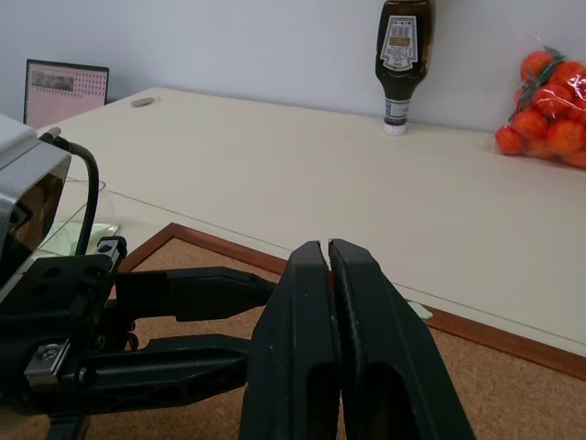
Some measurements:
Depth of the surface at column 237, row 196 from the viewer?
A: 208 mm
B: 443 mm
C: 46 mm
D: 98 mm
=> B: 443 mm
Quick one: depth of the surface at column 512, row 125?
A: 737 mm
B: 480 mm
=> B: 480 mm
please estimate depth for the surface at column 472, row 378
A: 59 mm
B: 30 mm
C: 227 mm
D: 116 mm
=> C: 227 mm
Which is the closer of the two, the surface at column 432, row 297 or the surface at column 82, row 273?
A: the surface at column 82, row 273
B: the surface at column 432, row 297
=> A: the surface at column 82, row 273
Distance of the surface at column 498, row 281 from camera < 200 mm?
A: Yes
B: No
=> B: No
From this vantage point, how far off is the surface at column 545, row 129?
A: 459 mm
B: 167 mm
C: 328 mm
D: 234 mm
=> A: 459 mm
